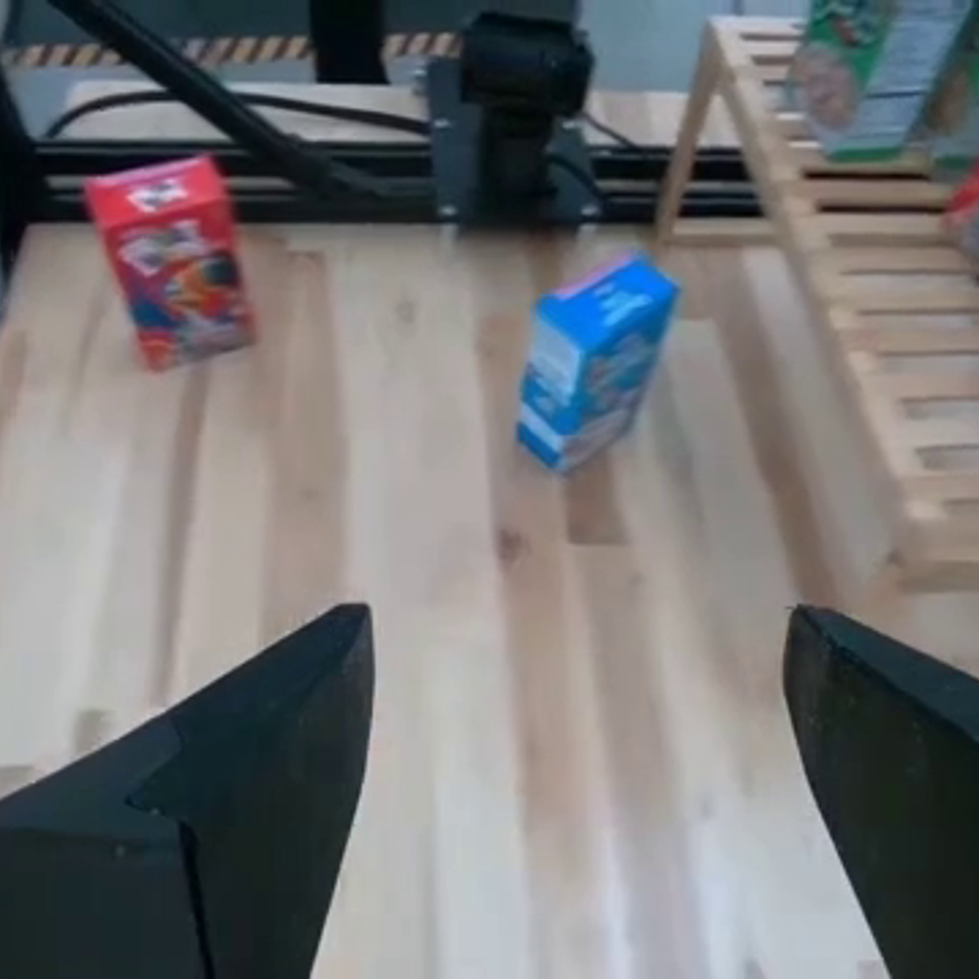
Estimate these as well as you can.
### Which horizontal direction in the frame leads the red cereal box at (156, 205) to the green box at (868, 58)?
1: right
2: left
1

### is a 0.089 metres opening between the fingers too small for the red cereal box at (156, 205)?
1: Yes
2: No
2

### Considering only the vertical axis of the image, is the red cereal box at (156, 205) down or up from the green box at (868, 58)?
1: down
2: up
1

